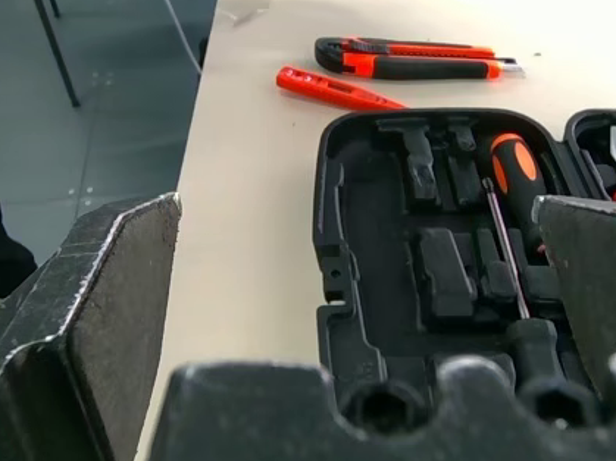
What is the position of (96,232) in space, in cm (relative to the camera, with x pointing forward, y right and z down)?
(7.4, -2.7, 0.0)

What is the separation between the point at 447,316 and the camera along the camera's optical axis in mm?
269

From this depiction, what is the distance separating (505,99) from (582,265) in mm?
343

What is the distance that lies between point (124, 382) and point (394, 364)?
19.8 centimetres

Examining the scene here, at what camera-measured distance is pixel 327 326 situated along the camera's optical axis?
0.866 feet

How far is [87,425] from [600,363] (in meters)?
0.068

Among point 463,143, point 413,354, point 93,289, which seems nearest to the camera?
point 93,289

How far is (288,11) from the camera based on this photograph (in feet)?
1.583

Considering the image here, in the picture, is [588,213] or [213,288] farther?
[213,288]

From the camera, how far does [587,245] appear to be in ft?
0.278

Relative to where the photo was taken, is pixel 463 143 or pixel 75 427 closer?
pixel 75 427

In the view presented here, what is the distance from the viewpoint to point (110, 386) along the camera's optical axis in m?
0.068

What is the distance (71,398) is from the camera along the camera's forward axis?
6.3cm

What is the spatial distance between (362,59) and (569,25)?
0.659ft

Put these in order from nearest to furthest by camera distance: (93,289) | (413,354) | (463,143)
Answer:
1. (93,289)
2. (413,354)
3. (463,143)

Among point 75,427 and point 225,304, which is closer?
point 75,427

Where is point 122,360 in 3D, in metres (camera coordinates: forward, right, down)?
(0.071, -0.022, 0.016)

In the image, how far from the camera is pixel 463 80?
1.375 feet

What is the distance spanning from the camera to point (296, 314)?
28.9cm

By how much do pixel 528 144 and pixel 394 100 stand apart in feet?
0.327

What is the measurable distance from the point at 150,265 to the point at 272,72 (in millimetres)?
358

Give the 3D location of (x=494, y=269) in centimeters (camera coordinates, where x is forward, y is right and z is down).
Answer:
(28.1, 9.0, 1.9)

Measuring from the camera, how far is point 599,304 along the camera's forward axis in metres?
0.082
